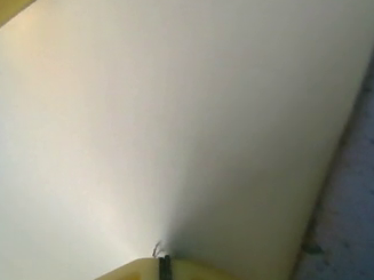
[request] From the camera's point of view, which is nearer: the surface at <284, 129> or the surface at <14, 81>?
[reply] surface at <284, 129>
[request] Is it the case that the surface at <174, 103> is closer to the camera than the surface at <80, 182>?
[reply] yes
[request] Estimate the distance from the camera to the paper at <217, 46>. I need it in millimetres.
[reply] 69
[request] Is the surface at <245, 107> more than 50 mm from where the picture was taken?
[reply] yes
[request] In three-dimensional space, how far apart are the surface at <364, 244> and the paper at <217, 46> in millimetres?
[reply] 36
